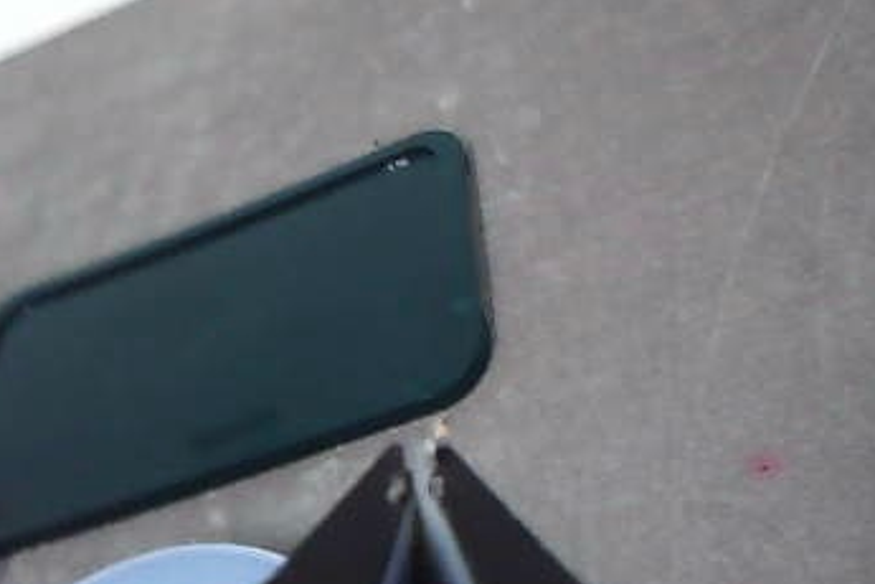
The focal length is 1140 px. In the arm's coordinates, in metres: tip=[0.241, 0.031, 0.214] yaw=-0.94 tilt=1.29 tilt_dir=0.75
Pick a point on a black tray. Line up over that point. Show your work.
Black tray: at (224, 346)
Going straight down, the gripper lands: below the picture
Gap right in the picture ≈ -0.166 m
Gap up in the picture ≈ 0.269 m
Picture right, in the arm's axes = (cos(yaw), sin(yaw)) = (cos(-0.94), sin(-0.94)) = (0.590, -0.808)
Picture up, in the arm's axes = (-sin(yaw), cos(yaw)) = (0.808, 0.590)
Move = gap right × picture right + gap up × picture up = -0.166 × (0.590, -0.808) + 0.269 × (0.808, 0.590) = (0.119, 0.293) m
New position = tip + move = (0.241, 0.031) + (0.119, 0.293) = (0.360, 0.324) m
Distance to move = √(0.119² + 0.293²) = 0.316 m
Lined up before the move (within 0.02 m)? 0.316 ≥ 0.02, so no
